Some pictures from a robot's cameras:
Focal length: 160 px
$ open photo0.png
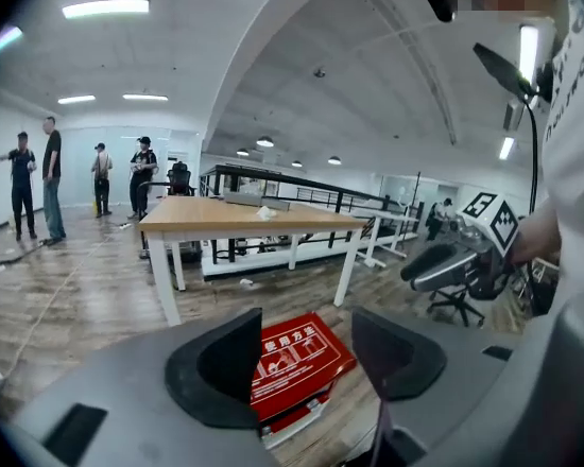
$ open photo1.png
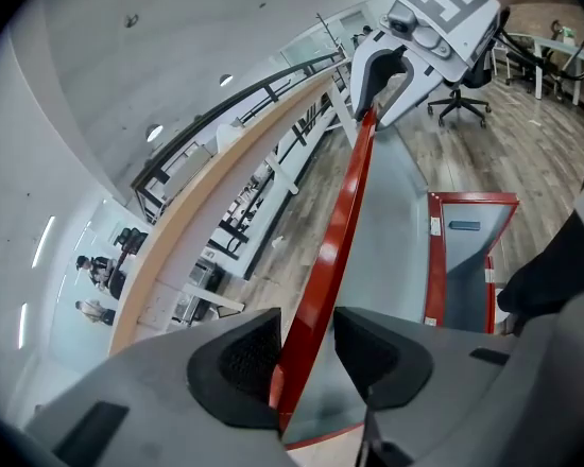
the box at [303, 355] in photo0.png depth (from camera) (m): 0.34
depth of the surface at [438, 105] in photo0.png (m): 2.05
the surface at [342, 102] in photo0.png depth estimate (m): 3.39
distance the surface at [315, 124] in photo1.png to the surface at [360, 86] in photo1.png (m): 2.61
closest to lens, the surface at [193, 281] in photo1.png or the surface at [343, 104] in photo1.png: surface at [343, 104] in photo1.png
